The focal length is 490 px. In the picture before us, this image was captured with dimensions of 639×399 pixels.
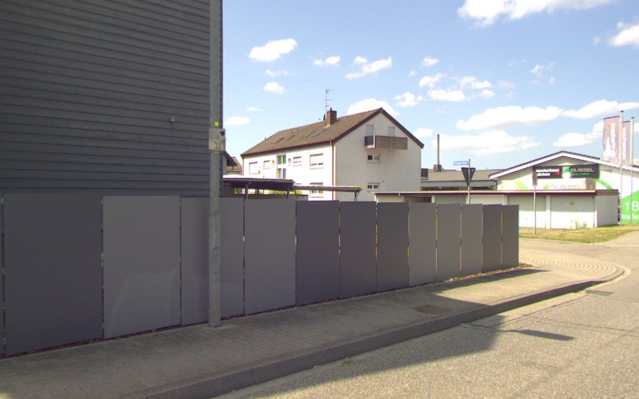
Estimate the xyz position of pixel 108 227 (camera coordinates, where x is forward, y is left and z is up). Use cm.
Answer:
(476, 213, -27)

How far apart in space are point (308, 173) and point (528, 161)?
829 inches

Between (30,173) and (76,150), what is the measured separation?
0.75 m

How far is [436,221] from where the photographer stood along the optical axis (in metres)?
9.25

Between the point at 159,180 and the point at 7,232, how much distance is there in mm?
4340

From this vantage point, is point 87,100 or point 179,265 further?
point 87,100

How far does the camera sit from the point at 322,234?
7.07 m

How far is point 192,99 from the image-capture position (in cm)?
876

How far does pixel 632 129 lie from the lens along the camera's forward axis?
35616 mm

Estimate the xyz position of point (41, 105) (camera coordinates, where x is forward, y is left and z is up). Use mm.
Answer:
(6988, 4168, 1358)

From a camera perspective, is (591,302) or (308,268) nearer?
(308,268)

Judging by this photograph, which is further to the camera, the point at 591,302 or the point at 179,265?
the point at 591,302

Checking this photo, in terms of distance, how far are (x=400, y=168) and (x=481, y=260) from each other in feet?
134

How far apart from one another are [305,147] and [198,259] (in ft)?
149

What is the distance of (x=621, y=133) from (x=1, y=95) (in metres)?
35.7

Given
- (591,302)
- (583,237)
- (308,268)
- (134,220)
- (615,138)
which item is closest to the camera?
(134,220)

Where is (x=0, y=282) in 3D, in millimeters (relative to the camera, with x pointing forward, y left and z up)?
(4081, 2832, -704)

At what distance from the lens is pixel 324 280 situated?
7082 mm

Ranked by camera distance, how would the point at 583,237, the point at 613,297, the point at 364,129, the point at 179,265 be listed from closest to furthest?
the point at 179,265 < the point at 613,297 < the point at 583,237 < the point at 364,129

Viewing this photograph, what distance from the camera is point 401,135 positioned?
4861cm

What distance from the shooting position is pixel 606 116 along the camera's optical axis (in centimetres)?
3423

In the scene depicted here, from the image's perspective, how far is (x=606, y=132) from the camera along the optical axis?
3418 centimetres

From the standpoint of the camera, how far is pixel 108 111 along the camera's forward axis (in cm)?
770
